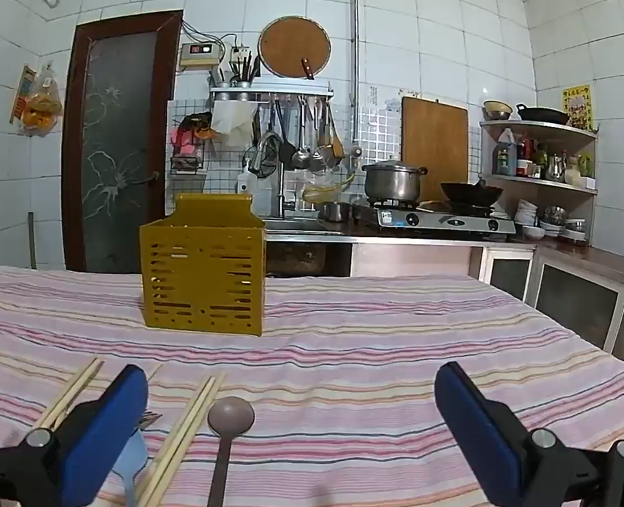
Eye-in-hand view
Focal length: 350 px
The camera is separated from the spot at pixel (459, 104) by 1.79 metres.
The estimated depth of the spot at pixel (378, 423) from the camera is 0.25 metres.
Taking depth into account, the spot at pixel (186, 159) and the spot at pixel (317, 189) are 0.65 metres apart.
Measured in 3D, the distance from the spot at pixel (459, 104) to the spot at pixel (361, 222) is 1.01 metres.
The direct distance between the spot at pixel (101, 36) and the spot at pixel (24, 247) works out to 1.26 metres.
Seen from the camera, the spot at pixel (317, 189) lies at a depth of 1.70 metres.
The spot at pixel (361, 222) lies at roughly 1.56 metres from the camera.
The depth of the spot at pixel (186, 159) is 1.45 metres.
